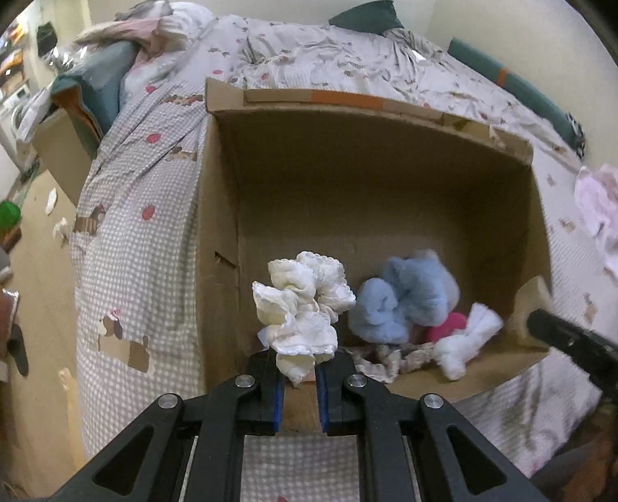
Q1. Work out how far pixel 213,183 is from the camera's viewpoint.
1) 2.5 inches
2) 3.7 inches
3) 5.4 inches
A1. 3) 5.4 inches

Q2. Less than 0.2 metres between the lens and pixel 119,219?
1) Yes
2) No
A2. 2) No

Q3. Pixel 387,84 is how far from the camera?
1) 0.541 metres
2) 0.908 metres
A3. 1) 0.541 metres

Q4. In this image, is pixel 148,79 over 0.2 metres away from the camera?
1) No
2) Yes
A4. 2) Yes

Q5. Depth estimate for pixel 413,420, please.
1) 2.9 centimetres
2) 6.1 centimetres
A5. 2) 6.1 centimetres

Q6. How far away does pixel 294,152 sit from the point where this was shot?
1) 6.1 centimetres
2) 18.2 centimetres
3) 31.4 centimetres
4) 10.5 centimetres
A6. 2) 18.2 centimetres

